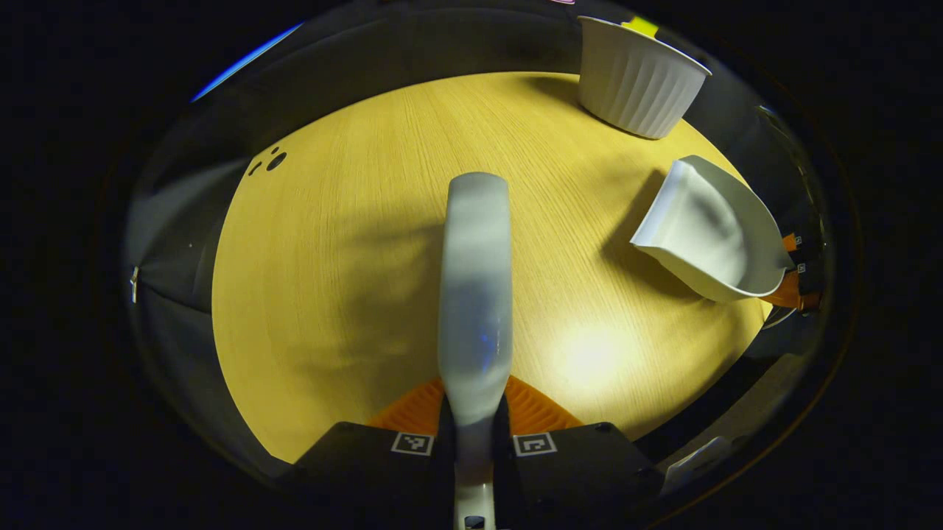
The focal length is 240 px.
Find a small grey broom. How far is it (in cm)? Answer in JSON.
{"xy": [475, 295], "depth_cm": 9.7}
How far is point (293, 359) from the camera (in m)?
0.16
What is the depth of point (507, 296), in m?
0.10
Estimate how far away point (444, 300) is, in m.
0.10
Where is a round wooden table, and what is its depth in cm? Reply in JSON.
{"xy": [331, 258], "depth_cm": 18.9}
